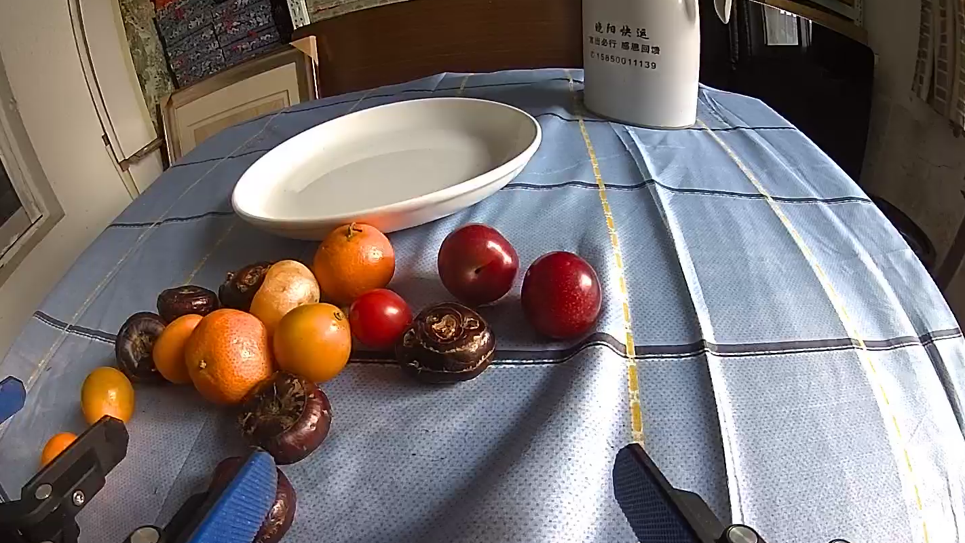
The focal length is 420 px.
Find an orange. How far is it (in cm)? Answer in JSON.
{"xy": [355, 259], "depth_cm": 21.1}
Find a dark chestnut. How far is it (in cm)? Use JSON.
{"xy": [449, 342], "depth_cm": 17.6}
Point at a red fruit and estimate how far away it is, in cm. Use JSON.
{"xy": [562, 290], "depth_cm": 17.8}
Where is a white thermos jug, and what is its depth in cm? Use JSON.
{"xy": [641, 20], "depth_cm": 29.7}
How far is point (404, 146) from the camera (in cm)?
38.1
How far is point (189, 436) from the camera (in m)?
0.182
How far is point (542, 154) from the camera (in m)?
0.341
